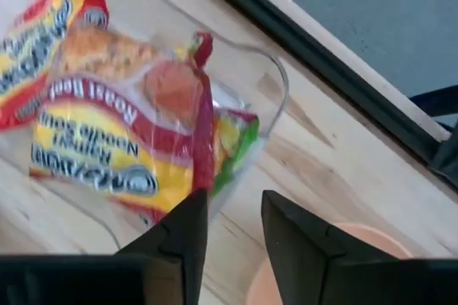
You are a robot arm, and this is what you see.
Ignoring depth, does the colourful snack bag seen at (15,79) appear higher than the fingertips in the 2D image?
Yep.
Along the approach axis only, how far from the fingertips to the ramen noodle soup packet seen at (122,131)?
About 5.5 cm along the axis.
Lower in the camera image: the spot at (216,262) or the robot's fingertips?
In the camera image, the spot at (216,262) appears lower than the robot's fingertips.
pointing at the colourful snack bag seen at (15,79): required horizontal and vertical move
Translate 15.7 cm left and 3.6 cm up.
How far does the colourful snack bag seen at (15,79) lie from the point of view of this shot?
Somewhere near 20.4 cm.
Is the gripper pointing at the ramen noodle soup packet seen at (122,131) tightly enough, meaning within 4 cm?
nope
